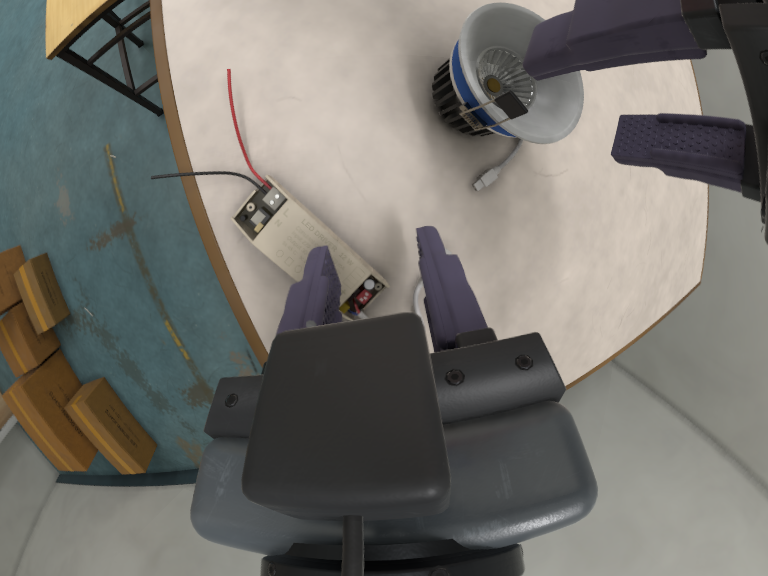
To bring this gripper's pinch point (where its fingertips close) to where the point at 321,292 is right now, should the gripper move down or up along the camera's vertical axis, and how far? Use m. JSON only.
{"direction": "down", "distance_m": 0.018}

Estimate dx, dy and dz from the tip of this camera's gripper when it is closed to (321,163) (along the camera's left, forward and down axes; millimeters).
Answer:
(38, 27, -67)

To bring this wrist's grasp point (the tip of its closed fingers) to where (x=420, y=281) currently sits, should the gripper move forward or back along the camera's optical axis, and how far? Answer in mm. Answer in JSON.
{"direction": "forward", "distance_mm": 63}

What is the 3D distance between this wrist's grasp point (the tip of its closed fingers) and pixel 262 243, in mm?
73

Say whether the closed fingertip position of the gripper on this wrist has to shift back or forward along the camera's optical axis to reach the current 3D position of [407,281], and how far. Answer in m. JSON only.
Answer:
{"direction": "forward", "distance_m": 0.068}

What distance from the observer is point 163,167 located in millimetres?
741

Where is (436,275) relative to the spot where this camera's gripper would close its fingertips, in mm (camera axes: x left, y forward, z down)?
(-24, -43, 11)

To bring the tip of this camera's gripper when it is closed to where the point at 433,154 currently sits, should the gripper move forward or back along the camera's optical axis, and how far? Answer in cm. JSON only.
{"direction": "forward", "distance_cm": 3.9}

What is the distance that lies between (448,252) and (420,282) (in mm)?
31

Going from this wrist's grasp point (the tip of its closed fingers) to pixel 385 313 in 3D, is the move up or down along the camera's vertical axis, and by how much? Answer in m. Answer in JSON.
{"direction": "down", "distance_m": 0.036}

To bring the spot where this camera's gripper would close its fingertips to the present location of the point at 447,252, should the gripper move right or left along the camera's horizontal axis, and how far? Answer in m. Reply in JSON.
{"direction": "right", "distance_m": 0.051}

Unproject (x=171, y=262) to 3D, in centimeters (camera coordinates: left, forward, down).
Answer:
(74.2, 85.1, -8.9)

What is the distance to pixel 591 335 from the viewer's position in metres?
0.301

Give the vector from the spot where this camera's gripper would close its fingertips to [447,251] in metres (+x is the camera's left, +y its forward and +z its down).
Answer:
(-0.051, 0.058, -0.011)

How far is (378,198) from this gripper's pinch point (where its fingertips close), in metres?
0.063

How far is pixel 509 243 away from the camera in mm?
233

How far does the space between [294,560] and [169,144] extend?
3.623 ft

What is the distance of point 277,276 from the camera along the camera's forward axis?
0.203m

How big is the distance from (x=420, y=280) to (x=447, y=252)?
0.029m

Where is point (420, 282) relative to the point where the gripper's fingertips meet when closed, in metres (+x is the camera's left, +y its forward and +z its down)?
(-0.031, 0.063, 0.012)
